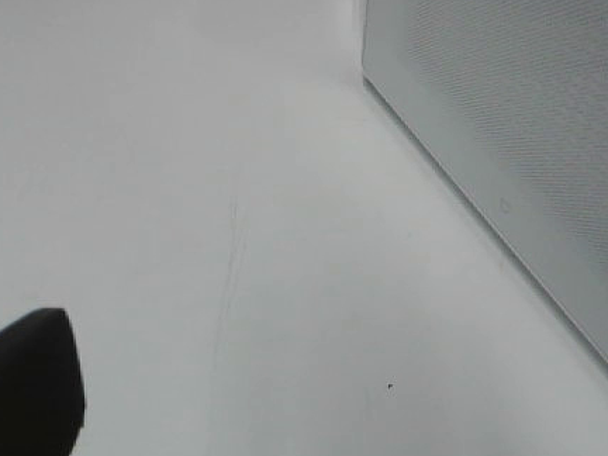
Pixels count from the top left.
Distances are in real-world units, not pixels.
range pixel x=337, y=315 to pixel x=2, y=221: 20.7 centimeters.
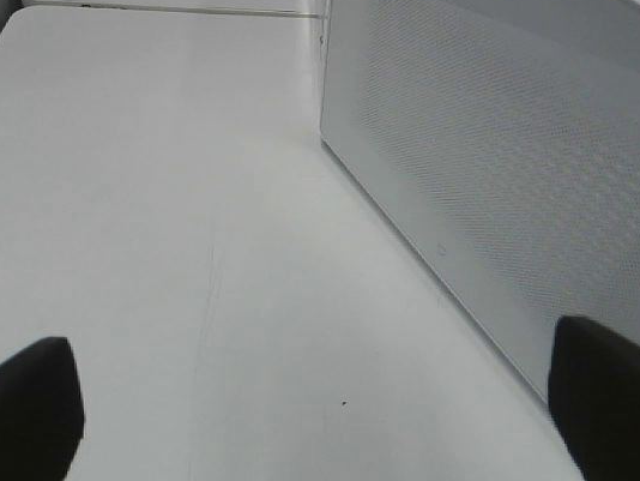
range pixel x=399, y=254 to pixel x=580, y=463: 31.7 centimeters.
